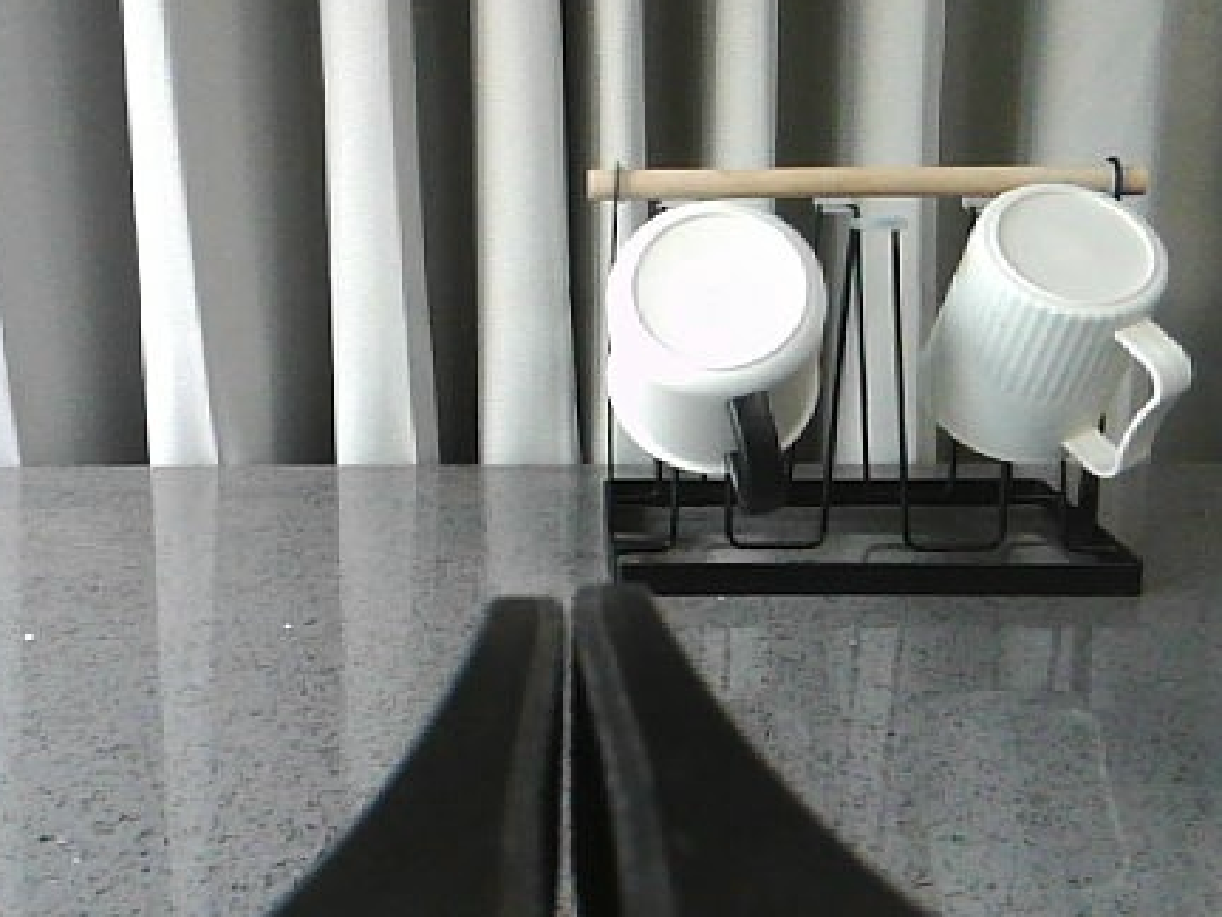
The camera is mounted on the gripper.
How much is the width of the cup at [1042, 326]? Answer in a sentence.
Edge to edge, the cup at [1042, 326] spans 9.8 cm.

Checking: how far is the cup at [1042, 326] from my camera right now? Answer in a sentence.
The camera is separated from the cup at [1042, 326] by 55.0 cm.

